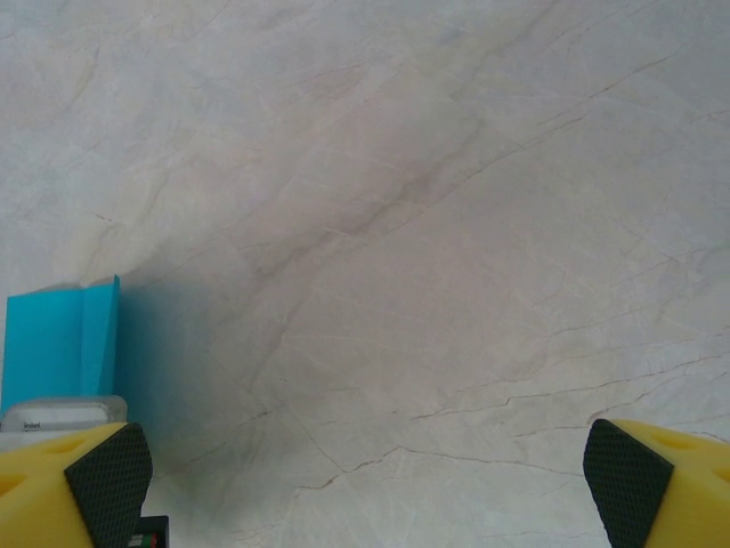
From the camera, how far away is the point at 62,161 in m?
0.36

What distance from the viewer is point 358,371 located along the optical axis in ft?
0.80

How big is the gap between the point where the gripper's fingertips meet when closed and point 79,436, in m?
0.06

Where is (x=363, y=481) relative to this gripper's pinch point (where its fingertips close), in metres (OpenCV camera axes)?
(0.000, 0.074, 0.144)

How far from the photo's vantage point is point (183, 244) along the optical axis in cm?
30.1

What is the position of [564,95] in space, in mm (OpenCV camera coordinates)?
(99, -87, 215)

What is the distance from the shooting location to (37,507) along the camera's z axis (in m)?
0.06

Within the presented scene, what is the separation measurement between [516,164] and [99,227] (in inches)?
11.71

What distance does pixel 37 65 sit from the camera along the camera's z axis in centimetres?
38.5

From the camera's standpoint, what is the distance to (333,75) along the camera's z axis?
0.875 ft

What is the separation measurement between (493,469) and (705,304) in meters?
0.12

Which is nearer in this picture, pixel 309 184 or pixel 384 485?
pixel 384 485

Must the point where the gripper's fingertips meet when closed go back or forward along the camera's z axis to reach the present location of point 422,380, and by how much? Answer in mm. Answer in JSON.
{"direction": "forward", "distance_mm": 136}

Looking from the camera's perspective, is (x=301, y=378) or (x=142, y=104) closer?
(x=301, y=378)

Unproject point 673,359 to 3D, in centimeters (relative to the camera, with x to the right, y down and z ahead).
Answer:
(13.3, 3.5, 18.8)

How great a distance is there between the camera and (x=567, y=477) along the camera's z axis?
199 mm

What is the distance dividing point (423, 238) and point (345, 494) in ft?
0.47

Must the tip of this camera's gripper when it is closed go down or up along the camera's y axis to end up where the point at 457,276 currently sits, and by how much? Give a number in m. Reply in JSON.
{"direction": "up", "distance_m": 0.034}

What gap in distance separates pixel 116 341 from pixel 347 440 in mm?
188

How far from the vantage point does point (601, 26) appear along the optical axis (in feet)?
0.69

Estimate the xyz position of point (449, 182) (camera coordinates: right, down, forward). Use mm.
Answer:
(47, -49, 233)

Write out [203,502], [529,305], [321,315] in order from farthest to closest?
[203,502] > [321,315] > [529,305]

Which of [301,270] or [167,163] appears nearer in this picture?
[301,270]

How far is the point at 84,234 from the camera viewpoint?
34.2 centimetres

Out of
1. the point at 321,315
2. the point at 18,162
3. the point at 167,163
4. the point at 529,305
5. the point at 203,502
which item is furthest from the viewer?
the point at 18,162

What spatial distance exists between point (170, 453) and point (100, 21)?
33.8 centimetres

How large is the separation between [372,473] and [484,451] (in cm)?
6.0
